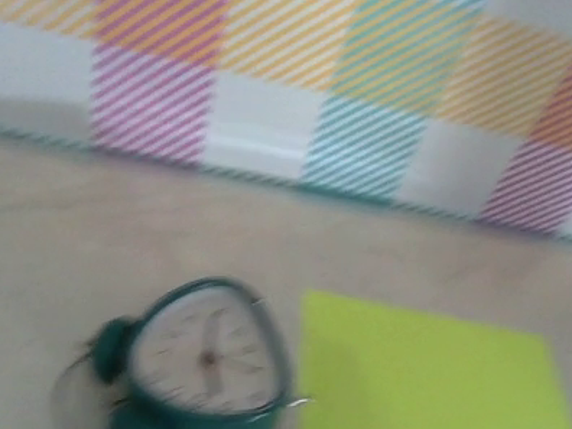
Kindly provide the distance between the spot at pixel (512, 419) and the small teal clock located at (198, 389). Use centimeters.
about 21.7cm
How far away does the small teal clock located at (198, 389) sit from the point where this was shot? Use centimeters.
about 26.4cm
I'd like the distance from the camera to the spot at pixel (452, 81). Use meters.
about 0.443m
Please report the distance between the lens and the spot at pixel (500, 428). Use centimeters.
about 35.0cm
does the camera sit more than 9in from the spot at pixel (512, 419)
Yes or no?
yes
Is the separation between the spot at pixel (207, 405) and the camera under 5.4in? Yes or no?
no
